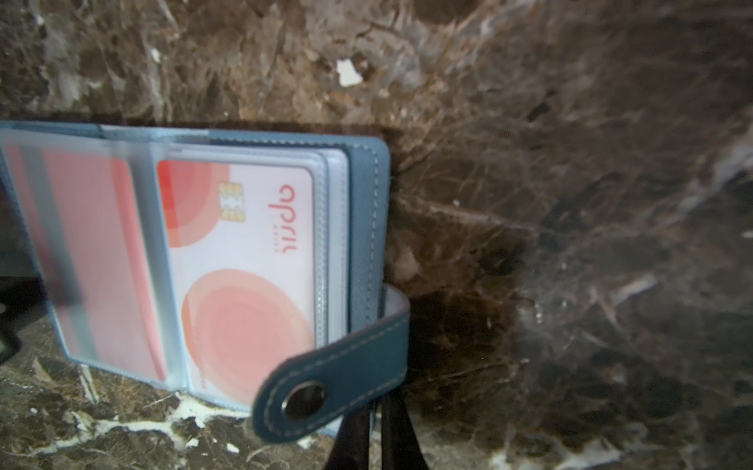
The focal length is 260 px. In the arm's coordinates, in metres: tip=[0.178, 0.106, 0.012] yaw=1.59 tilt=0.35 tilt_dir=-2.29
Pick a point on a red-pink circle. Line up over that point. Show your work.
Red-pink circle: pixel (244, 285)
Spot straight below the gripper: (373, 385)
Offset right in the picture: about -0.041 m
Offset up in the picture: about 0.038 m
Picture right, in the arm's axes = (cos(yaw), sin(yaw)) = (cos(1.59), sin(1.59)) = (-0.019, 1.000)
Picture up, in the arm's axes = (-sin(yaw), cos(yaw)) = (-1.000, -0.019)
Move = offset right * picture right + offset up * picture up = -0.041 * (-0.019, 1.000) + 0.038 * (-1.000, -0.019) = (-0.037, -0.042) m
Goal = tip + move = (0.178, 0.106) + (-0.037, -0.042) = (0.141, 0.064) m
Length of the move = sqrt((-0.037)^2 + (-0.042)^2) = 0.056 m
Lined up already (within 0.02 m)? 0.056 >= 0.02, so no
